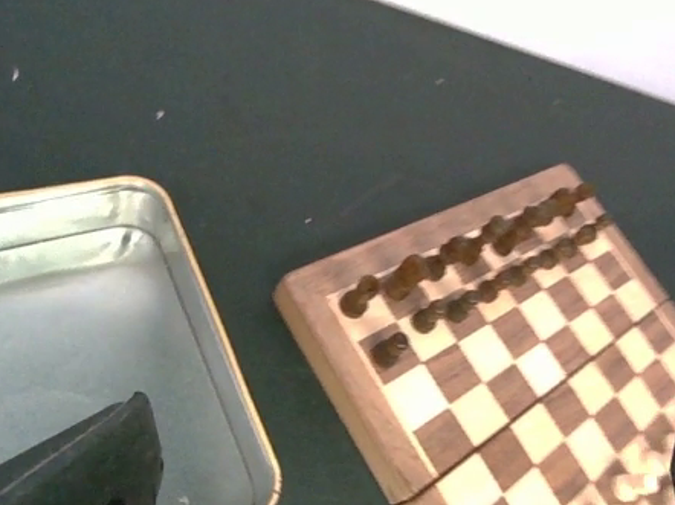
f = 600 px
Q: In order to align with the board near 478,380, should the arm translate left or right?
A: Right
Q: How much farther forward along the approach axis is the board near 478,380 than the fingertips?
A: 226 millimeters
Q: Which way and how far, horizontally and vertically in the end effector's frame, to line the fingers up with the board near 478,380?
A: Right by 36 millimeters, down by 175 millimeters
